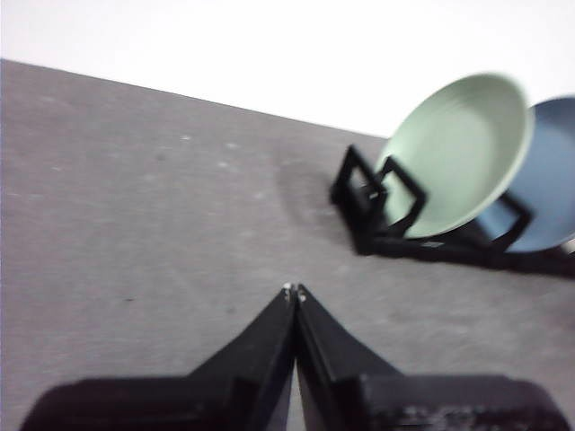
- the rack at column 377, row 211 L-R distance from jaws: right: 0.084 m
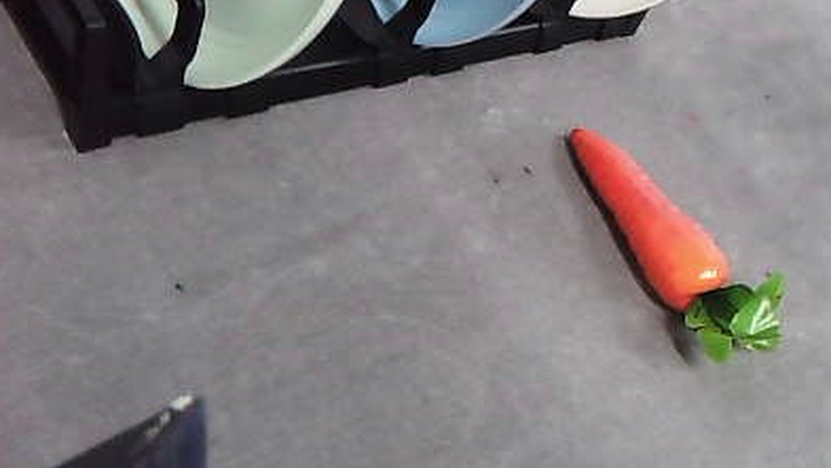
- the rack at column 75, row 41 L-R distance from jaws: left: 0.200 m
